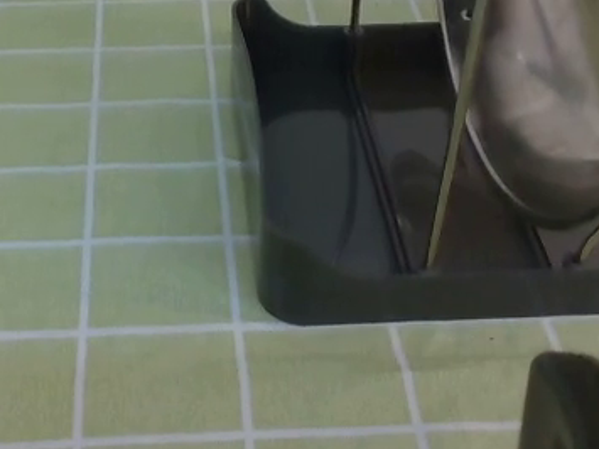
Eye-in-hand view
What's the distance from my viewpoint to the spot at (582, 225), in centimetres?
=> 28.1 cm
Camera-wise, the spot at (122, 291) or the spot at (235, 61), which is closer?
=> the spot at (122, 291)
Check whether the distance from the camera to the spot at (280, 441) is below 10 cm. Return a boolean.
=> false
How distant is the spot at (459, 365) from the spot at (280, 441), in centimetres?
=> 6.2 cm
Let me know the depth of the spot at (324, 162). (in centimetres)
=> 38.0 cm
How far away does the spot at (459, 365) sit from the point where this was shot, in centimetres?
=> 31.3 cm
